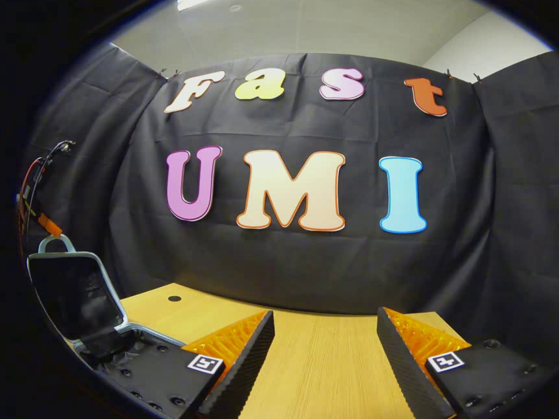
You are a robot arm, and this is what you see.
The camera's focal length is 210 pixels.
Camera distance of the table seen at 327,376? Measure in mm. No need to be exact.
312
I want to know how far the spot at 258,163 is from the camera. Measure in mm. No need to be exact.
716
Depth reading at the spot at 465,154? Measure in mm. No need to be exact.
555
